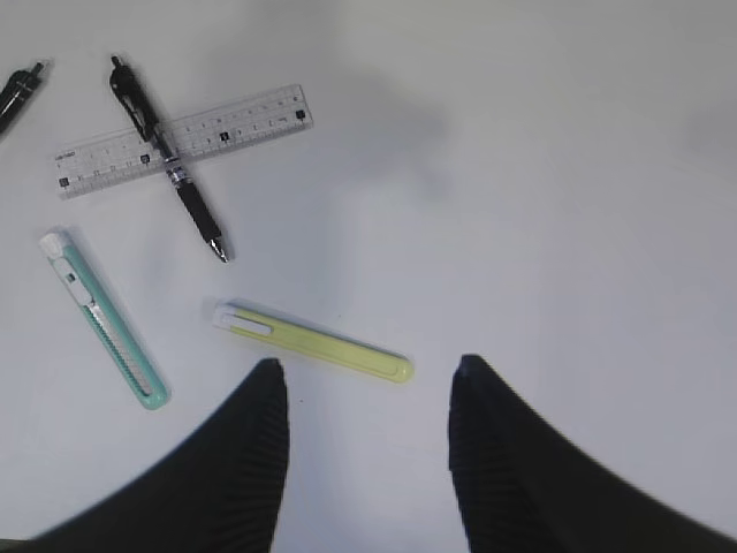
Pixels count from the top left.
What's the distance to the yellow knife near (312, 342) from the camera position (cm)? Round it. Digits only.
35
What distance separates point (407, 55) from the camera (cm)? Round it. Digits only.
36
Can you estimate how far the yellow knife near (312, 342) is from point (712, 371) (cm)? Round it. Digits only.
25
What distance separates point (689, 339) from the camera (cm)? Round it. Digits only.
36
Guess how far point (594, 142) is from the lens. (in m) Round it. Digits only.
0.36
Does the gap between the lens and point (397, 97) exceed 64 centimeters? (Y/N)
N
